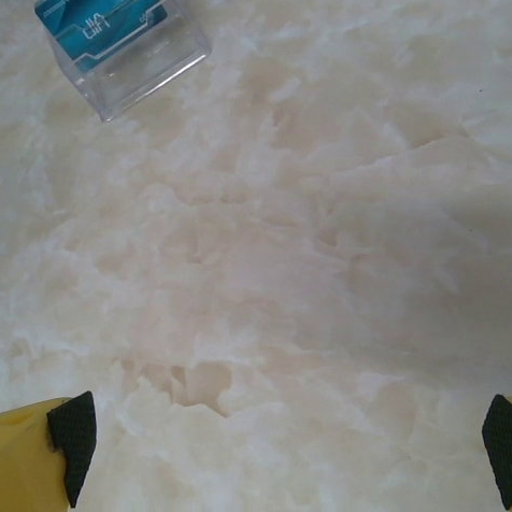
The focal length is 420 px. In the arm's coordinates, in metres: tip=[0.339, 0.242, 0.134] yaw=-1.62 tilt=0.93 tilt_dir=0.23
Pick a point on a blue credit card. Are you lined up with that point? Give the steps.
Blue credit card: pixel (89, 27)
Spot straight below the gripper: (376, 434)
Gap right in the image ≈ -0.188 m
Gap up in the image ≈ 0.297 m
Image right, in the arm's axes = (cos(yaw), sin(yaw)) = (cos(-1.62), sin(-1.62)) = (-0.049, -0.999)
Image up, in the arm's axes = (-sin(yaw), cos(yaw)) = (0.999, -0.049)
Move = gap right × image right + gap up × image up = -0.188 × (-0.049, -0.999) + 0.297 × (0.999, -0.049) = (0.306, 0.173) m
Goal = tip + move = (0.339, 0.242) + (0.306, 0.173) = (0.645, 0.415) m
Length of the move = √(0.306² + 0.173²) = 0.352 m
Lined up (within 0.02 m)? 0.352 ≥ 0.02, so no
